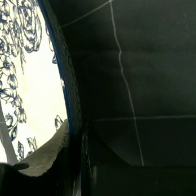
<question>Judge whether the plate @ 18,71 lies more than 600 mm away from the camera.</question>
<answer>no</answer>
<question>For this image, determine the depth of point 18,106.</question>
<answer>about 262 mm</answer>
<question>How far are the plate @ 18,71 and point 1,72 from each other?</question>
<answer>about 44 mm</answer>
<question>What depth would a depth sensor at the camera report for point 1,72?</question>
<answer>about 270 mm</answer>
